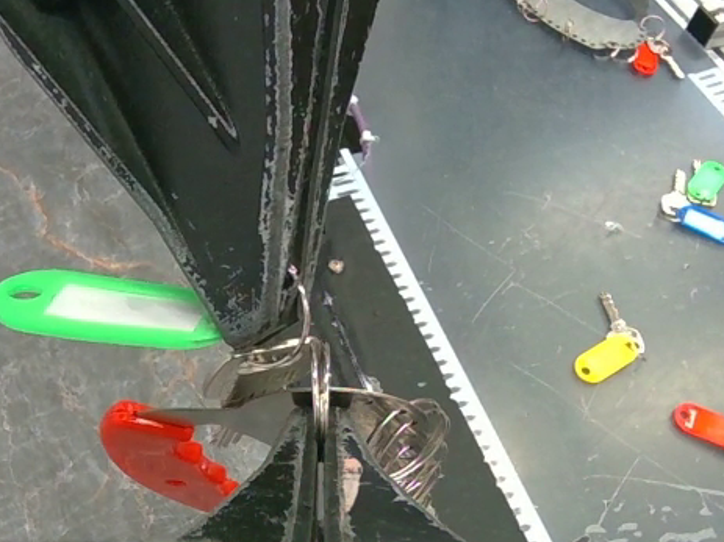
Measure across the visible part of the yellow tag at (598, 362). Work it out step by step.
Real size ~ 4.8 cm
Edge pixels: (578, 376), (633, 340)
Size in the image = sqrt((633 - 578)**2 + (376 - 340)**2) = 66 px
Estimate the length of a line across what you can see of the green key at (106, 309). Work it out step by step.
Real size ~ 1.3 cm
Edge pixels: (102, 342), (110, 277)
Size in the image = sqrt((110 - 102)**2 + (342 - 277)**2) = 65 px
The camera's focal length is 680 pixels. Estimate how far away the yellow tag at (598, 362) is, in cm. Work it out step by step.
Depth = focal length * real size / size in the image = 680 * 4.8 / 66 = 49.5 cm
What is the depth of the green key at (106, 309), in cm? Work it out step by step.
Depth = focal length * real size / size in the image = 680 * 1.3 / 65 = 13.6 cm
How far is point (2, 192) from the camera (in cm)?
52.2
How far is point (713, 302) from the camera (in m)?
0.495
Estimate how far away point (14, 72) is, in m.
0.591
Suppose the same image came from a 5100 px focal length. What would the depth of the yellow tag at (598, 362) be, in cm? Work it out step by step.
Depth = focal length * real size / size in the image = 5100 * 4.8 / 66 = 370.9 cm
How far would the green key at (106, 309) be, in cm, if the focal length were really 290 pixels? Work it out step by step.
Depth = focal length * real size / size in the image = 290 * 1.3 / 65 = 5.8 cm
